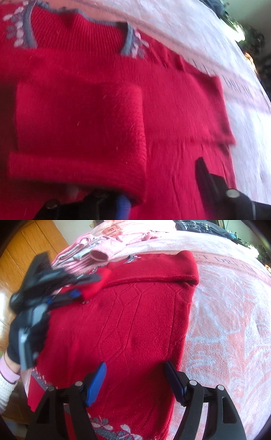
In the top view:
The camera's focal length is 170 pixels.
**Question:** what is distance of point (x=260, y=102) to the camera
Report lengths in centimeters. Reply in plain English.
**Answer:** That's 52.8 cm.

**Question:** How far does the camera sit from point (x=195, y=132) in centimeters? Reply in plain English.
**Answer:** Maybe 20.6 cm.

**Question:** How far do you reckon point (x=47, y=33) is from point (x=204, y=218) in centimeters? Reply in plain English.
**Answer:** approx 27.7 cm

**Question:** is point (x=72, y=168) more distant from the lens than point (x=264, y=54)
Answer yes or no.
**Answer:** No

